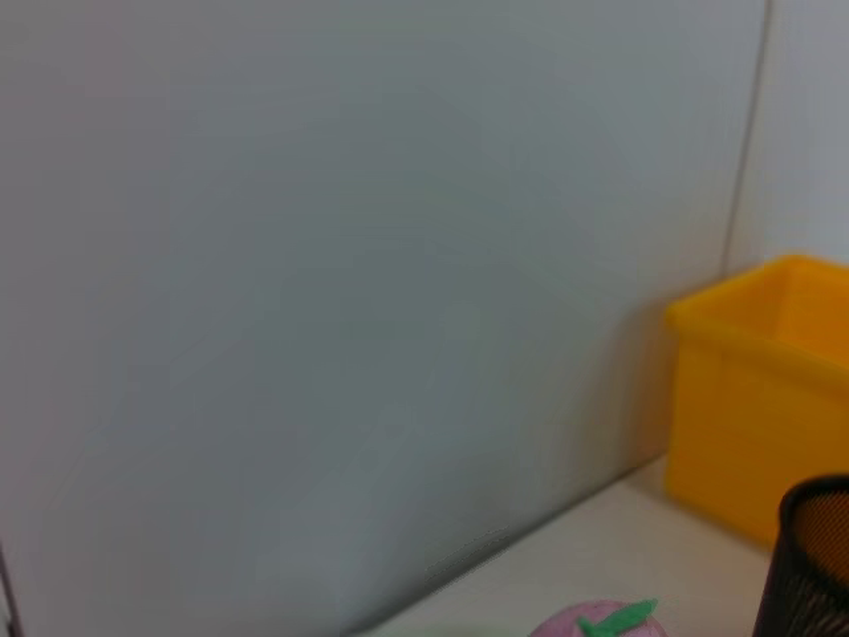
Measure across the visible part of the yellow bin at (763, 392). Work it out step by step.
Real size ≈ 15.2 cm
Edge pixels: (756, 268), (756, 542)
Apparent size = 542 - 268 = 274 px
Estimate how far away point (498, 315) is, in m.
0.365
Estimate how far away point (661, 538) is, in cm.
43.7
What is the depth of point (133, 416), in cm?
26.9
